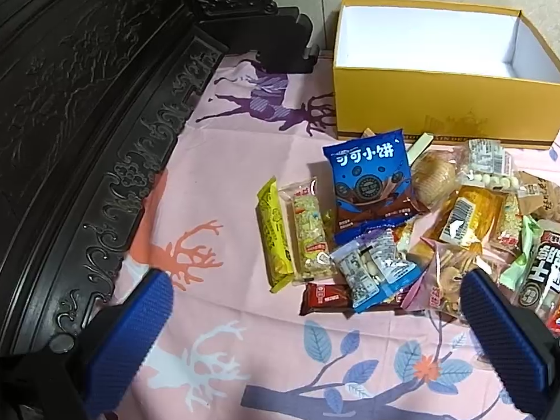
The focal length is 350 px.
Query: Does the box near (395, 73) appear somewhere other than right of the photo's centre? Format: JSON
Result: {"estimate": "no"}
Query: Which way should the small blue packet near (373, 189) be pushed to move it toward the nearest side edge of the photo, left or right? Format: JSON
Result: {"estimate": "right"}
Query: Which half of the frame is the better place to drop a tool that must not touch the box near (395, 73), left or right? Format: JSON
Result: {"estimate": "left"}
